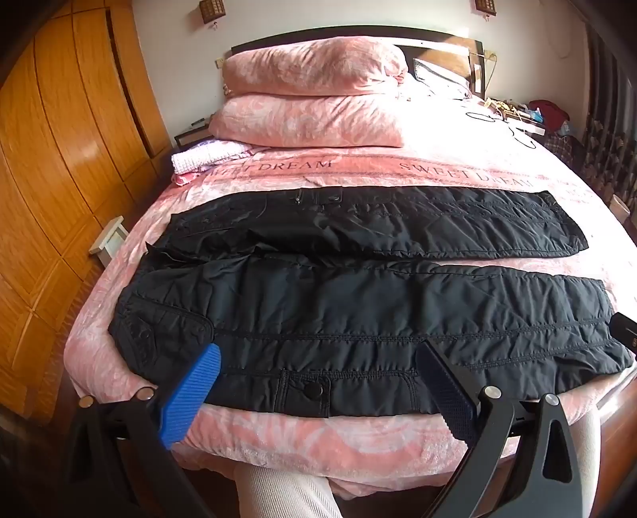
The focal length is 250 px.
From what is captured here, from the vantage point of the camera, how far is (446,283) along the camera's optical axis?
29.6cm

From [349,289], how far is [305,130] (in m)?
0.542

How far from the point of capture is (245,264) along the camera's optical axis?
36.2cm

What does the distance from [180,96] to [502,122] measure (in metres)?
2.440

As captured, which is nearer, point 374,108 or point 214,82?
point 374,108

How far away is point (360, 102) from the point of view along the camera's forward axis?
1.893ft

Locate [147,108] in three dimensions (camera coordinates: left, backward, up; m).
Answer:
(1.471, -1.367, 1.401)

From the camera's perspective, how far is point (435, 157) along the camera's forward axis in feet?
1.905

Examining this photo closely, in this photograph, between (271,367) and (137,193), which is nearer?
(271,367)

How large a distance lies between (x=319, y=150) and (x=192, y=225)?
425 mm

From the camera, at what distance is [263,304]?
0.312 meters

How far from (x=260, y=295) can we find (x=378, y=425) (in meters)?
0.220

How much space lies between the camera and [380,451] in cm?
18.9

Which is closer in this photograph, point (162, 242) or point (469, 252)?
point (469, 252)

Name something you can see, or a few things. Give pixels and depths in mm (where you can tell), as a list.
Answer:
- tall wooden wardrobe [60,159]
- dark headboard [439,48]
- wide bed [397,438]: 194 mm

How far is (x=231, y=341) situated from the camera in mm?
284

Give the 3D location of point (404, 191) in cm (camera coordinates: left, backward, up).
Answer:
(-16.8, -43.8, 15.5)

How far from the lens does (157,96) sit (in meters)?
1.435
